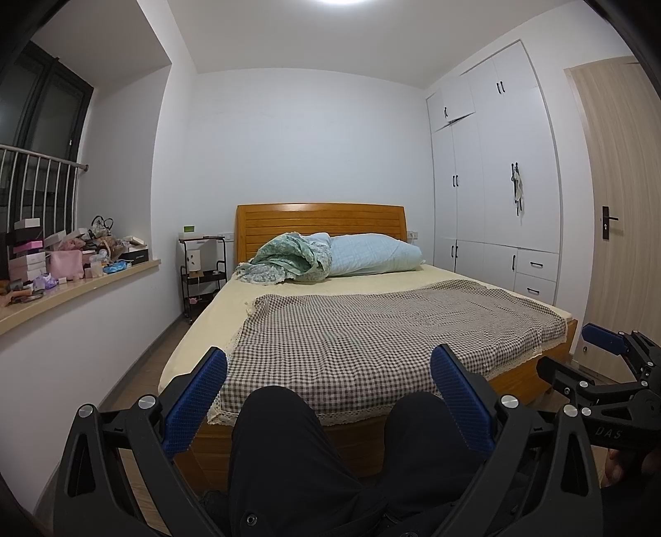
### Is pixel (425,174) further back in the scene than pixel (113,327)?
yep

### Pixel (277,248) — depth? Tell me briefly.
Approximately 1.59 m.

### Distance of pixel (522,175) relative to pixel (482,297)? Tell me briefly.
Looks like 1.15 m.

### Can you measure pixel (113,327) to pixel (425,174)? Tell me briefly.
Roughly 3.24 m.

